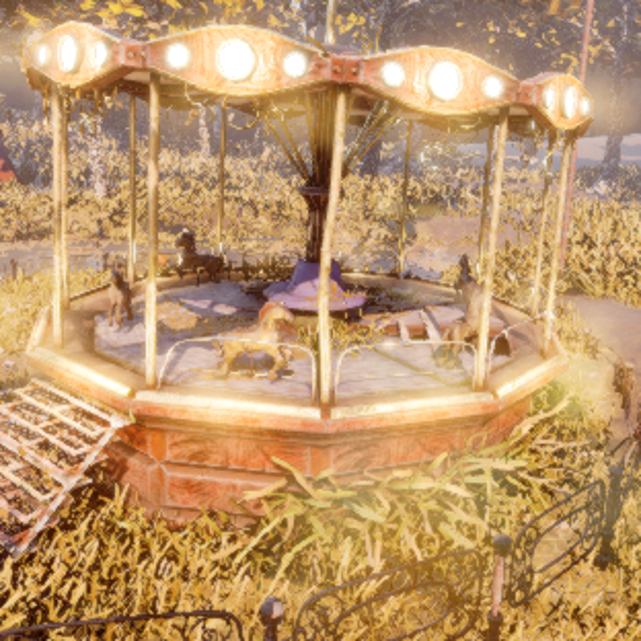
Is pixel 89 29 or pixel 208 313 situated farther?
pixel 208 313

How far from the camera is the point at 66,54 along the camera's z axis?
23.1 ft

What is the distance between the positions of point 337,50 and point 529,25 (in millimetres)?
48583

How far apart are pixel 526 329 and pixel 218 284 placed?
5.95 metres

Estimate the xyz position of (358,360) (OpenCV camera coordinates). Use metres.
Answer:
(0.57, 0.50, 9.12)

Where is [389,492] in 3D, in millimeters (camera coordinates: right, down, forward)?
(862, 1958, 7934)

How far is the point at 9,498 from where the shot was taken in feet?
25.8

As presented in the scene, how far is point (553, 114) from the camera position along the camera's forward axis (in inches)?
281

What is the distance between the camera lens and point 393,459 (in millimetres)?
7829

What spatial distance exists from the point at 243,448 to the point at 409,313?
481 cm

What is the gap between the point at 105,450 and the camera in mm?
8703

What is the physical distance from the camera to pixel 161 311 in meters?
11.1

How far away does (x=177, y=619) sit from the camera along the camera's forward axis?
6.95 m

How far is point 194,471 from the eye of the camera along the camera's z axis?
797 centimetres

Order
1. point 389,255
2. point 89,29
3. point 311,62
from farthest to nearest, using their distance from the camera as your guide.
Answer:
point 389,255, point 89,29, point 311,62

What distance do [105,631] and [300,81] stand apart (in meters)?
5.37

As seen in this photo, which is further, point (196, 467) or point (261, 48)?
point (196, 467)

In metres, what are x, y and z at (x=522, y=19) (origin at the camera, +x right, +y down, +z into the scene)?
(17.86, -26.72, 53.52)

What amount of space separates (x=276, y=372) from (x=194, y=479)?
1533 mm

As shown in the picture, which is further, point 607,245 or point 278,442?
point 607,245

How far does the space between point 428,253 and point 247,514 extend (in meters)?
20.8

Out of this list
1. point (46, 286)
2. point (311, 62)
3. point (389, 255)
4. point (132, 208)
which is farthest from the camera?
point (389, 255)

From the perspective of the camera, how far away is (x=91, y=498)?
8802 mm
